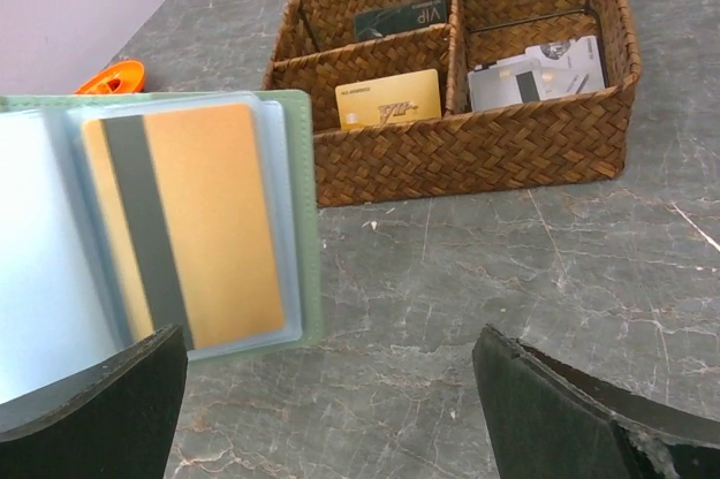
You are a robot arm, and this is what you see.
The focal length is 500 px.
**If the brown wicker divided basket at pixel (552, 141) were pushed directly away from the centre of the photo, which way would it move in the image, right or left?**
right

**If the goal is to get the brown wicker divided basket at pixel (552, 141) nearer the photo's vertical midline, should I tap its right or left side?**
right

